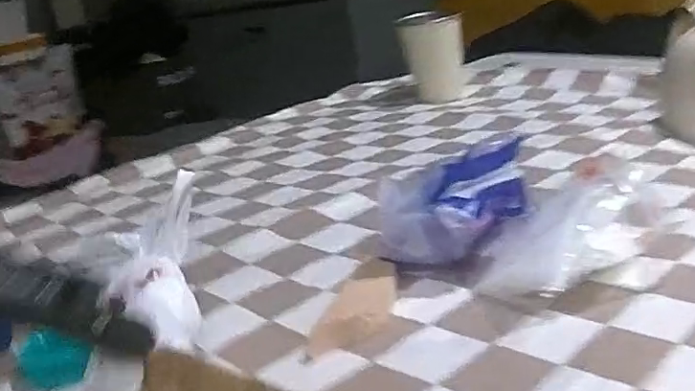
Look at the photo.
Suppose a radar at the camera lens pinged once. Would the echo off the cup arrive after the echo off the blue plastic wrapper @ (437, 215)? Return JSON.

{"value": "yes"}

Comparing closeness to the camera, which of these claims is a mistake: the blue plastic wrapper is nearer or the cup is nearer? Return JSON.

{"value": "the cup is nearer"}

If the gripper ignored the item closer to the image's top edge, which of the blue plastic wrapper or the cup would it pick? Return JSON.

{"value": "the blue plastic wrapper"}

